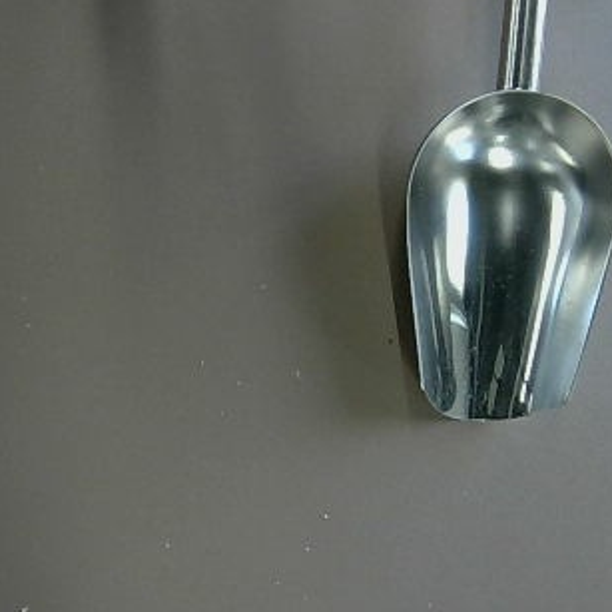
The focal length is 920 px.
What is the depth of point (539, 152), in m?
0.410
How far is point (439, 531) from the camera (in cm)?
41.7
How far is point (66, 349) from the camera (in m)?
0.405
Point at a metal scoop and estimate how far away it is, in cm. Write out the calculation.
Pixel: (515, 178)
Edges: (421, 148), (611, 148)
Size in pixels = 611 - 421 = 190 px
Actual size ≈ 8.3 cm
Distance = focal length · actual size / size in pixels = 920 · 8.3 / 190 = 40.2 cm
